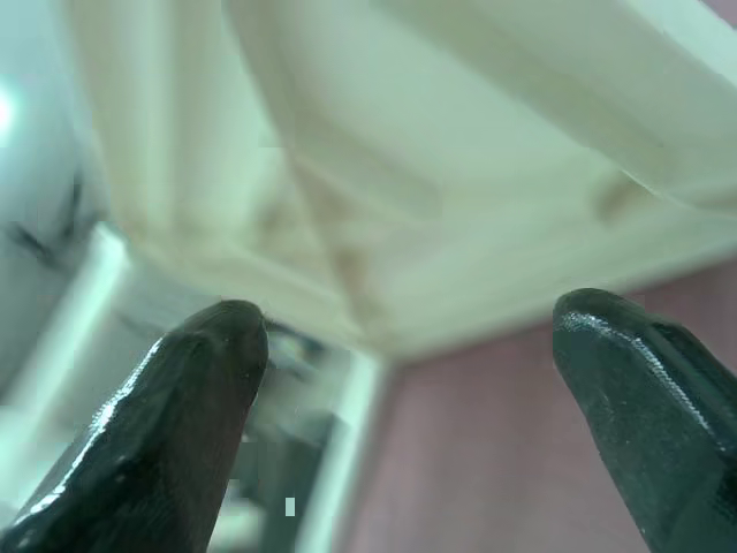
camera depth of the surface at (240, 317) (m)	0.09
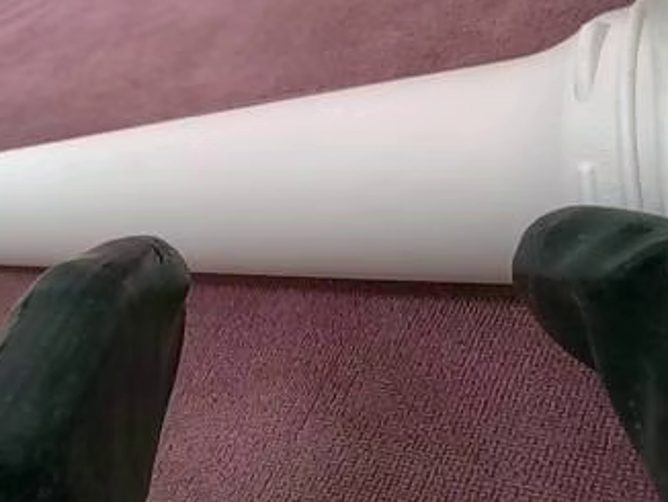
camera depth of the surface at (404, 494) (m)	0.13
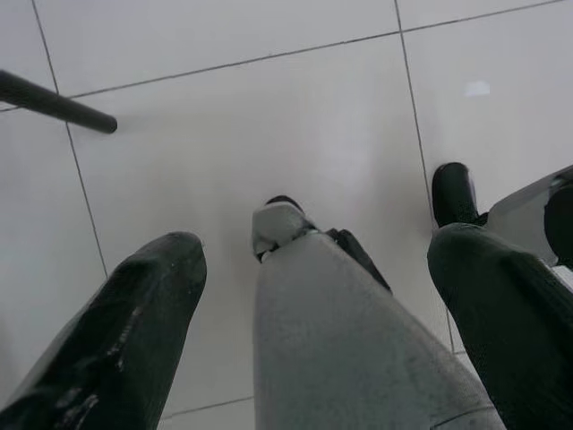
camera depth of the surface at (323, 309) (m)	0.15
